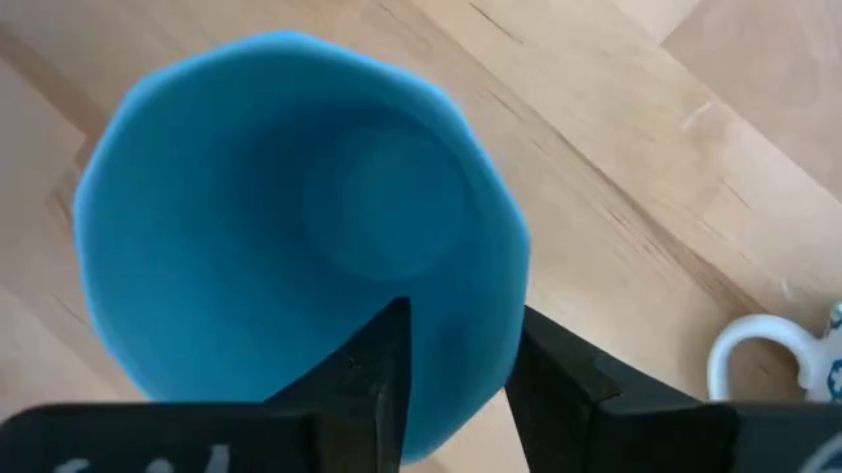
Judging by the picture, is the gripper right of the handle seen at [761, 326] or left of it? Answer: left
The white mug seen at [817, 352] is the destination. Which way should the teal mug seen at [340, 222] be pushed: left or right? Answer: right
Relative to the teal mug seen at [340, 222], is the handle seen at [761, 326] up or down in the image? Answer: down
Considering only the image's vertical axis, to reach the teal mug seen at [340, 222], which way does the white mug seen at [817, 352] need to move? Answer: up
